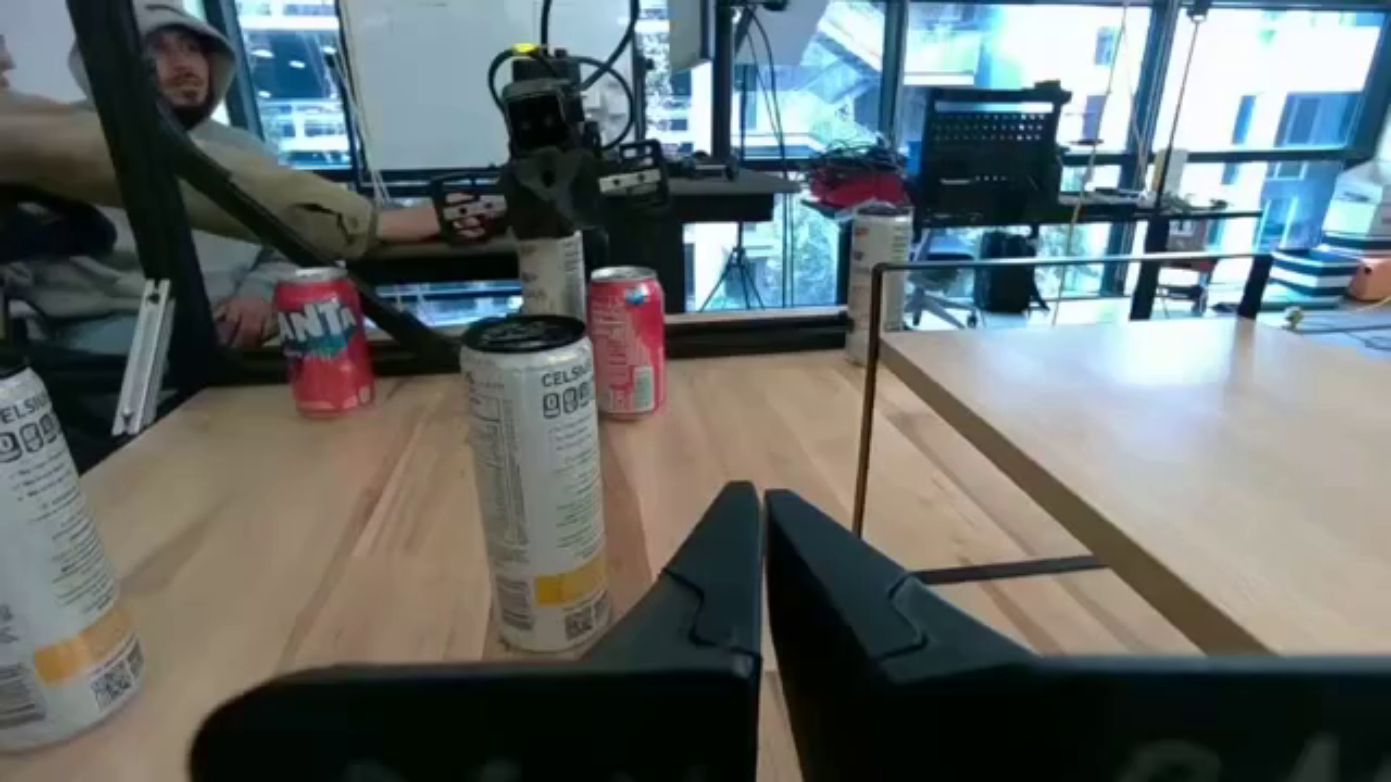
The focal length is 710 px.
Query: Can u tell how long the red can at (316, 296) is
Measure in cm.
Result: 12.4
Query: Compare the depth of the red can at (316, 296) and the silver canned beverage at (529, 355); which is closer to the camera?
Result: silver canned beverage
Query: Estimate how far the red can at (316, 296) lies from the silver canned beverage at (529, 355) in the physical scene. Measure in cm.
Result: 39.0
